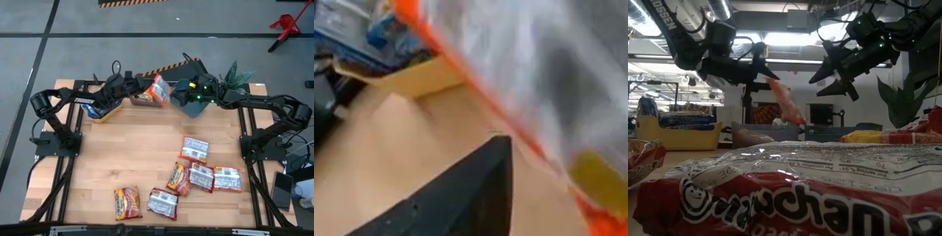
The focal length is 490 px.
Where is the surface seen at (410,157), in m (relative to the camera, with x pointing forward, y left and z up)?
(0.479, 0.053, -0.036)

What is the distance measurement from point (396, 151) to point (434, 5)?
13.91 inches

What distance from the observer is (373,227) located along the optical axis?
0.071 metres

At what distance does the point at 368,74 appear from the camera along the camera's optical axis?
0.482m

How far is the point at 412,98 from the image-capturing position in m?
0.529

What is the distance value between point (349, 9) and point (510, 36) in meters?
0.356

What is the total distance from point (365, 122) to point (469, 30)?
0.431 m

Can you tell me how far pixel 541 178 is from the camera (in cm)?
35.5

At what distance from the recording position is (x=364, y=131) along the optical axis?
22.10 inches

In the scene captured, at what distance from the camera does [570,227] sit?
0.318 m

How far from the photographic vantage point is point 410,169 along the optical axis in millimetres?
470

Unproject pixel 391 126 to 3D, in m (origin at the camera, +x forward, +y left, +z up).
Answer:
(0.529, 0.079, -0.008)

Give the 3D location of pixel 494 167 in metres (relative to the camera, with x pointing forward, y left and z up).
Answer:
(0.089, -0.005, -0.009)

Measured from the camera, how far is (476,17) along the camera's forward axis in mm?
153

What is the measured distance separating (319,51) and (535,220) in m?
0.404

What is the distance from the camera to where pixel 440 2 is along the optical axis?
157mm
